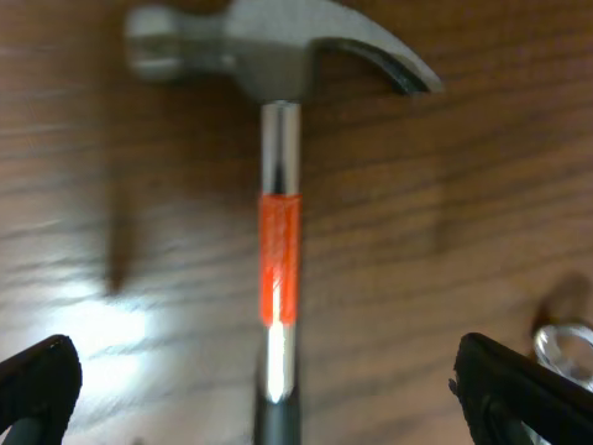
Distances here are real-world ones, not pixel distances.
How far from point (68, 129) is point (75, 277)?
4.0 centimetres

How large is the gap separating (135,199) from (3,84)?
0.131 ft

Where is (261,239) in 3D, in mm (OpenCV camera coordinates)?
(-9, 4, 103)

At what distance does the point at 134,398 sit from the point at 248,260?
0.058m

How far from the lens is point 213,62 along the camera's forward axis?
89mm

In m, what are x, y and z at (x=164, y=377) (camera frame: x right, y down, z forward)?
(-0.040, 0.047, 0.118)

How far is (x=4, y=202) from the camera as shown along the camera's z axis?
0.312 feet

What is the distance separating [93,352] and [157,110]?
73 mm

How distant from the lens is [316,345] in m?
0.123

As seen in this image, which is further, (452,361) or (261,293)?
(452,361)

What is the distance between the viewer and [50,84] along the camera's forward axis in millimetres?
89

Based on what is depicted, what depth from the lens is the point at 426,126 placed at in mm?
107

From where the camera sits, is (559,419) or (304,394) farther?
(304,394)

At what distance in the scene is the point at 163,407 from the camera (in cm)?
12.1

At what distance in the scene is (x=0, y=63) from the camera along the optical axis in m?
0.086

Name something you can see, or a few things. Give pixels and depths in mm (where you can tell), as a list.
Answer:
- small hammer (282,198): 98 mm
- small metal ring (575,351)

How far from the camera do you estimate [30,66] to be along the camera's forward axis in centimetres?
8.7

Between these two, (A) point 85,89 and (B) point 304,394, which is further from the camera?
(B) point 304,394
